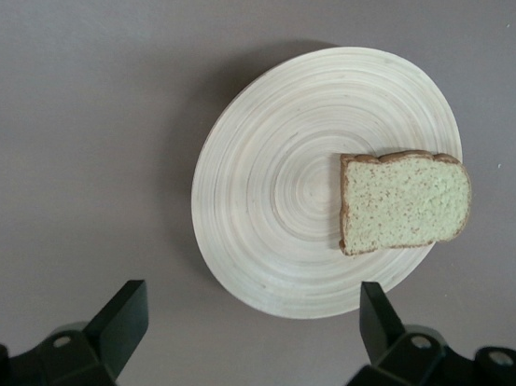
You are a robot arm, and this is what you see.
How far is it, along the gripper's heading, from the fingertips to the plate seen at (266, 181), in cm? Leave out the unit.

22.0

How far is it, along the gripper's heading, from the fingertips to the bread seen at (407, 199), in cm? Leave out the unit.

24.1

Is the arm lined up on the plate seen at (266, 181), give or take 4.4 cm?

yes

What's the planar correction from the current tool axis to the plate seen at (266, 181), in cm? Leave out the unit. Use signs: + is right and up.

[-0.1, +2.7]

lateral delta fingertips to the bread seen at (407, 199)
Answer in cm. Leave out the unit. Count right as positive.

+15.6

